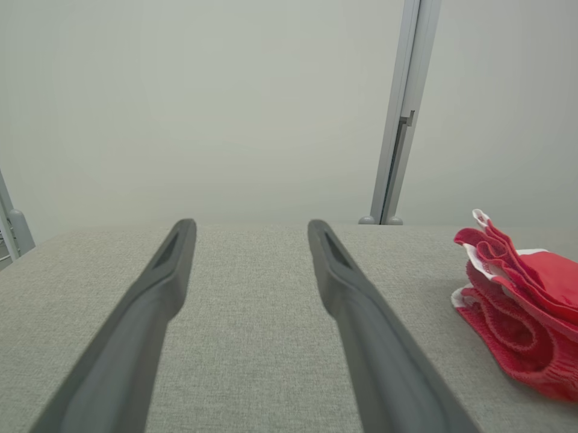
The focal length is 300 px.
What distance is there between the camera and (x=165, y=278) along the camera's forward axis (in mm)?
75

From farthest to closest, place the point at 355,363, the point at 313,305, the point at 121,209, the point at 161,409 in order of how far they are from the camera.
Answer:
the point at 121,209
the point at 313,305
the point at 161,409
the point at 355,363

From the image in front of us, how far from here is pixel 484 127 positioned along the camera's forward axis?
2.311ft

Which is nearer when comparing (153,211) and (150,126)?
(150,126)

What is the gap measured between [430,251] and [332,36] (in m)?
0.481

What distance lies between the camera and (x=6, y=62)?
609mm

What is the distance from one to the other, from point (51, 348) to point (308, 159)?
24.10 inches

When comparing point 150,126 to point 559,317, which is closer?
point 559,317

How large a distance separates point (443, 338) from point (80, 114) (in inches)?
33.26

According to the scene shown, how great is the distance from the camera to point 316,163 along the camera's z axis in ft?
2.415

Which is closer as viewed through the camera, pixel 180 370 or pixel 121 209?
pixel 180 370

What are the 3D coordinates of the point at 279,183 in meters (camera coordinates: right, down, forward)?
(-0.026, -0.088, 0.757)

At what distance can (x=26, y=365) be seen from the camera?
8.78 inches

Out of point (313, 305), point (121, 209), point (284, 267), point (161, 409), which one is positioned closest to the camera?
point (161, 409)

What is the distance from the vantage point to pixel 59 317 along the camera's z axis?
10.73 inches

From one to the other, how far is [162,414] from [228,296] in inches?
4.89

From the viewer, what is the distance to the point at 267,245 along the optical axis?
40.9 cm

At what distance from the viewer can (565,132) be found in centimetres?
71.0

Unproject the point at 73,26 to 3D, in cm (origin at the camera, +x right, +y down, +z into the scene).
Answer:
(-47.9, -42.6, 58.5)

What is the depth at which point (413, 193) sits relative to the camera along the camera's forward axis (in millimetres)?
779

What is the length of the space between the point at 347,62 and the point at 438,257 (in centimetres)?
46.2

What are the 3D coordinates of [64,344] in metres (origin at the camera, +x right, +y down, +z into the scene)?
(-0.201, 0.116, 0.245)

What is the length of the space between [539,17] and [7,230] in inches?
58.46
